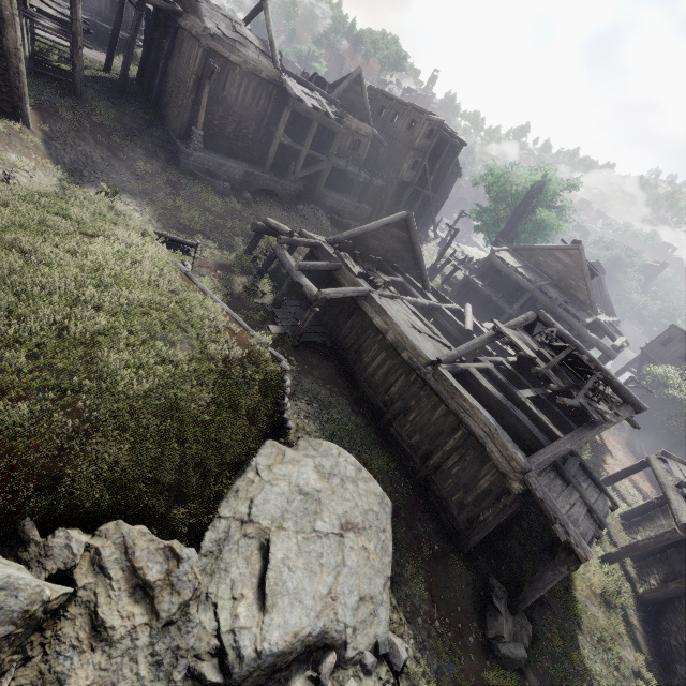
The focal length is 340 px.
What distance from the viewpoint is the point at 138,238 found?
9.56 metres

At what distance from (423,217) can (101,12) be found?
35.7 metres

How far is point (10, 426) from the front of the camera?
5363 millimetres

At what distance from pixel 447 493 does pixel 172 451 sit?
924 centimetres

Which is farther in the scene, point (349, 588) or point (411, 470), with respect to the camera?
point (411, 470)

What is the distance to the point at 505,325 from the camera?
14.3 m

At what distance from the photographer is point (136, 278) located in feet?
27.9

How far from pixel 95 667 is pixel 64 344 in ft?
16.6

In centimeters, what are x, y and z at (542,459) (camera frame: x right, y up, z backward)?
(620, -361, -1063)

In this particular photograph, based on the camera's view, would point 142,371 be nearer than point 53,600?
No

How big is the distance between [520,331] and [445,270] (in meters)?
23.6

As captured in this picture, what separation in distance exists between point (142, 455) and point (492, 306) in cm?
2920

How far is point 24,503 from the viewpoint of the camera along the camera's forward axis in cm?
528

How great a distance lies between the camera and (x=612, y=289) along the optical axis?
62.1m

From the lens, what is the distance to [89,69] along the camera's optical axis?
23547 mm

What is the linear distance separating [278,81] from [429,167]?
20.2 metres

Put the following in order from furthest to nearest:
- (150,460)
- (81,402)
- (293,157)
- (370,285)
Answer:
(293,157) > (370,285) > (150,460) > (81,402)

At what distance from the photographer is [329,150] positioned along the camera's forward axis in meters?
26.0

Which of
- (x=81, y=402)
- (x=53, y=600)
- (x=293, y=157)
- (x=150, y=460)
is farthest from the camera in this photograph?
(x=293, y=157)

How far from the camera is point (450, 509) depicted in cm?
1188

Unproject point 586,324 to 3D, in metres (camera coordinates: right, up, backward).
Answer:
(17.15, 1.32, -24.12)

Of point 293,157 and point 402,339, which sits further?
point 293,157

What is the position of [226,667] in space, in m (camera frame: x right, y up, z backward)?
(-2.09, -5.84, -6.18)
